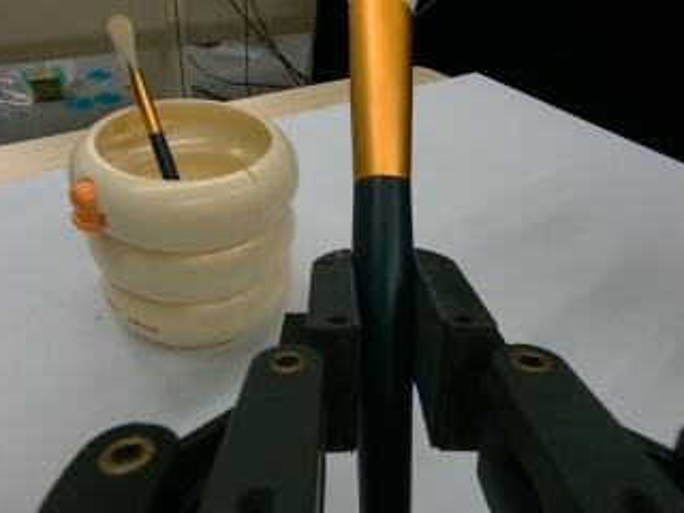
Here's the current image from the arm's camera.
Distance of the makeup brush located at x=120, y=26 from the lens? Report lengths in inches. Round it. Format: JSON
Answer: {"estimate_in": 8}
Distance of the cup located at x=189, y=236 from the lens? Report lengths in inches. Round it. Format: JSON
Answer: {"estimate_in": 8}
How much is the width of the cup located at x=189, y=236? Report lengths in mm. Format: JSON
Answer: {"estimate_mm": 97}
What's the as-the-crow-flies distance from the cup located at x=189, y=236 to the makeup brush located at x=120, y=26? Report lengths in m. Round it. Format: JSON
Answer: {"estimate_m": 0.11}
